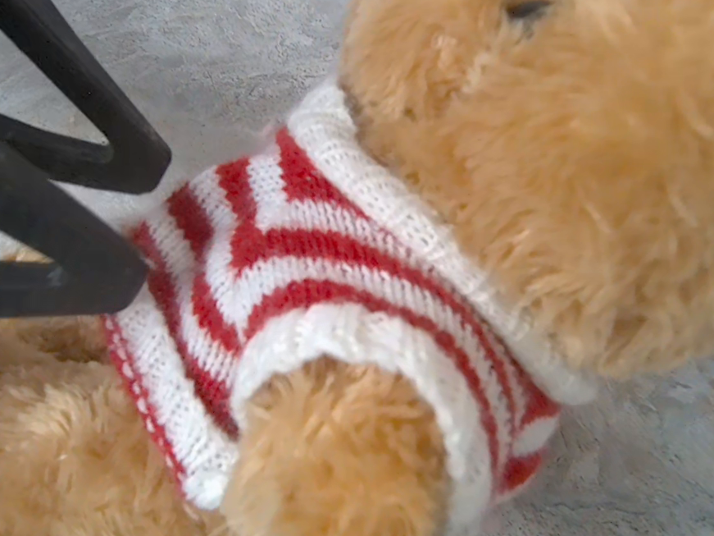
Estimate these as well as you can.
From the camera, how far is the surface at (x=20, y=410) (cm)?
Approx. 12.6 centimetres.
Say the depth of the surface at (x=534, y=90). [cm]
Approx. 9.5 centimetres.
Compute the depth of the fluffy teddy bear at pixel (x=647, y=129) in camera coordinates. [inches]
Approx. 3.4 inches.
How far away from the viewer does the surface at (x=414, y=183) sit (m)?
Approx. 0.111 metres.
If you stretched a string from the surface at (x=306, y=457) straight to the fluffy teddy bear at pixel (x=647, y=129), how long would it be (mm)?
Approx. 70 millimetres.
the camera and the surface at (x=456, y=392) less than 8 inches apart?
Yes.
